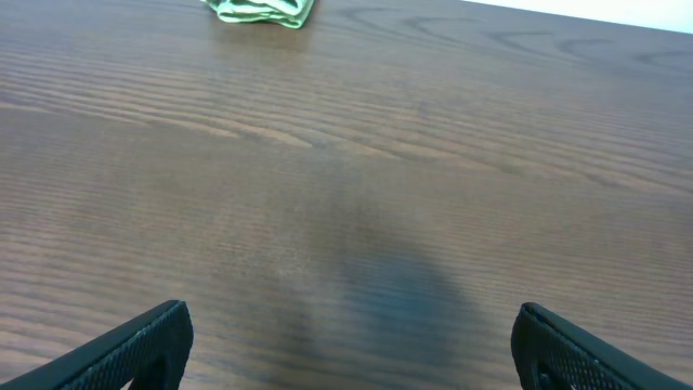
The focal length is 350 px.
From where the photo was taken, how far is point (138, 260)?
219mm

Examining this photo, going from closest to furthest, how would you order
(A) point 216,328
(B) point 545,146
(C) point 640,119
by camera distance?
(A) point 216,328 → (B) point 545,146 → (C) point 640,119

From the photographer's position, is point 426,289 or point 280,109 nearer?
point 426,289

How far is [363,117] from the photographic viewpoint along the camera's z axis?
32.7 cm

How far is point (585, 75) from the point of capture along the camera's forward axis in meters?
0.419

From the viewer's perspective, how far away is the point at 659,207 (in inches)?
11.49

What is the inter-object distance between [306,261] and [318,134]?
123mm

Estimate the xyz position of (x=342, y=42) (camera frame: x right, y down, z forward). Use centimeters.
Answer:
(-0.7, -17.8, 40.9)

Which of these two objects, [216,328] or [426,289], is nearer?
[216,328]

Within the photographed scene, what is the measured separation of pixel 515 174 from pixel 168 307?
0.287 metres

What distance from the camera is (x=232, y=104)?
320mm

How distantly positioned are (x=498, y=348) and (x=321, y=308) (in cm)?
10.8

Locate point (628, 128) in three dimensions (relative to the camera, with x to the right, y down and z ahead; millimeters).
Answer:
(289, -70, 359)

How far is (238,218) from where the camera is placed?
24.5 cm

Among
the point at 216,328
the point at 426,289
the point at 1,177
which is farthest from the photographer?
the point at 1,177

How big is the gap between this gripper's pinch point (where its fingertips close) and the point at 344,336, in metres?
0.117

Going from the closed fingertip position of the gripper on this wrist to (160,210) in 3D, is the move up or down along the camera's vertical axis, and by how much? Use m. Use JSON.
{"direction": "up", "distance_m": 0.023}

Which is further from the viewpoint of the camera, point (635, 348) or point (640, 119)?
point (640, 119)

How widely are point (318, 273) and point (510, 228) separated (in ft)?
0.485

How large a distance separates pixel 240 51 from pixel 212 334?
0.297 meters

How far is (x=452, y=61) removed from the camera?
16.01 inches

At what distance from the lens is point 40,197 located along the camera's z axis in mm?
239

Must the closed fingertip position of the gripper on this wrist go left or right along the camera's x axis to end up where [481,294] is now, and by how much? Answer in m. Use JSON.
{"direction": "right", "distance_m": 0.087}

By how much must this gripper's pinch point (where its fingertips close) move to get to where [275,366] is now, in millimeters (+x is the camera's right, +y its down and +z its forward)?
(-38, 58, 93)

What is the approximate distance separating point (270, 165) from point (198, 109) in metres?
0.094

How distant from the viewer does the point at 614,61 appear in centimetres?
44.9

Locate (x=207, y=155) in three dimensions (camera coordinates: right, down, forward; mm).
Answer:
(-112, -32, 279)
